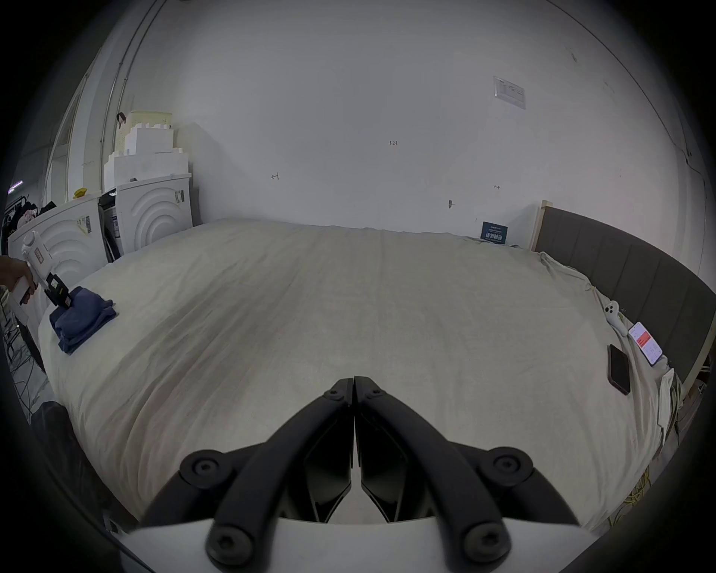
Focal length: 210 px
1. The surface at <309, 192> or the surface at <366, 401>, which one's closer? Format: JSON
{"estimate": "surface at <366, 401>"}
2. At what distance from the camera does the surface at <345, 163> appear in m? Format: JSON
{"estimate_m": 0.976}
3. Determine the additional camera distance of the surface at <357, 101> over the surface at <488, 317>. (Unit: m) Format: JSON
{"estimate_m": 0.444}
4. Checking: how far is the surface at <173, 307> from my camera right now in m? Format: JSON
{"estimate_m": 0.311}
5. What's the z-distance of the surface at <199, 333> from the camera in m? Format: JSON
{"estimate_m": 0.269}
